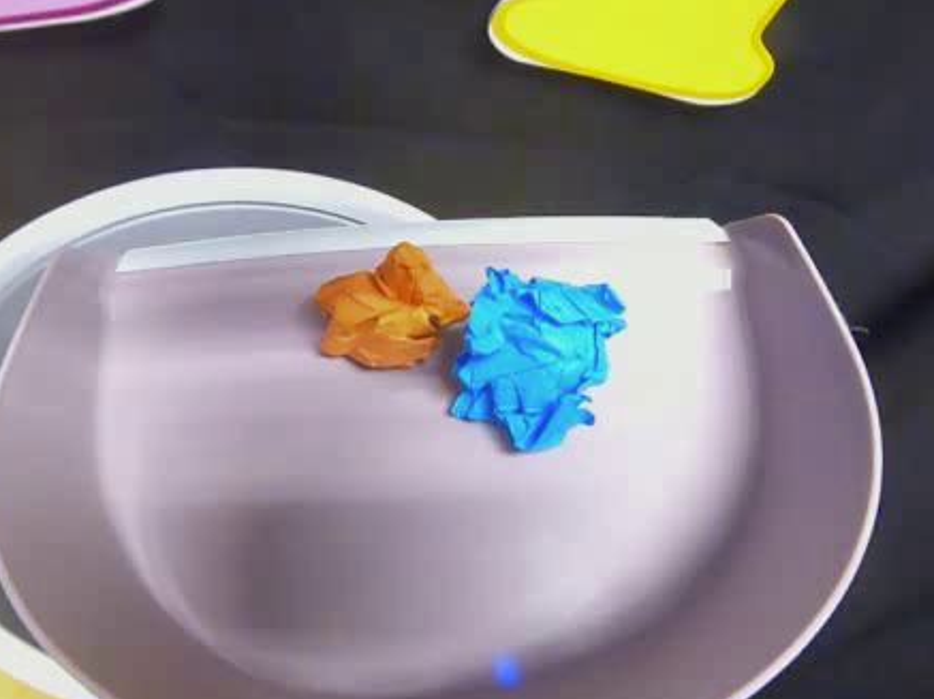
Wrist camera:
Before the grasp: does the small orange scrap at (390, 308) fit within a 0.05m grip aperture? yes
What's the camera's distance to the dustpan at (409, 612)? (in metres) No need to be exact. approx. 0.15m
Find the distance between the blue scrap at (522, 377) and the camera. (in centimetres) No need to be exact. approx. 16cm
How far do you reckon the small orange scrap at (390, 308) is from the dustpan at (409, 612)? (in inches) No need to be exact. approx. 3in
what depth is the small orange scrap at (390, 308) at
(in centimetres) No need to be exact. approx. 16cm
